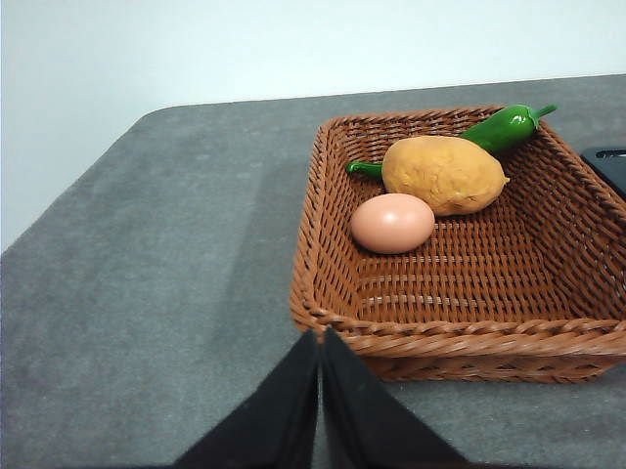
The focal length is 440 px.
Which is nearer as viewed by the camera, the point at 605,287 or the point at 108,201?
the point at 605,287

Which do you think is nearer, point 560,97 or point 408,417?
point 408,417

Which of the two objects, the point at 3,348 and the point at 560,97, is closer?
the point at 3,348

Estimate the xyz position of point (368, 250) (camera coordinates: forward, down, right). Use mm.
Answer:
(331, 12, 36)

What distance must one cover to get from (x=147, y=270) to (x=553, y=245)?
0.988ft

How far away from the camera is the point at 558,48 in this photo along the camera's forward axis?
26.68 inches

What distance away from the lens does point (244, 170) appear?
496mm

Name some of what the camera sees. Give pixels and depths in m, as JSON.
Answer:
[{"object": "wicker basket", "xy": [337, 294], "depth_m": 0.263}]

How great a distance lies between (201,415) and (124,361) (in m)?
0.070

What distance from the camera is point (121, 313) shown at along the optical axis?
1.024 ft

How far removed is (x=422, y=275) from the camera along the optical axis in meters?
0.307

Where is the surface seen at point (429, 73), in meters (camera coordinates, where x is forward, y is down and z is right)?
(0.695, -0.252, 0.171)

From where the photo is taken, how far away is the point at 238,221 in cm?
40.6

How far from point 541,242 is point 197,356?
248 millimetres

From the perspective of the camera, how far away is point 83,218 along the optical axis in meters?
0.430

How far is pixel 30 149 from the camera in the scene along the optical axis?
0.744m

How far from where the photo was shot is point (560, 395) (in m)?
0.234

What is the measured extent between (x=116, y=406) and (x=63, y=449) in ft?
0.102
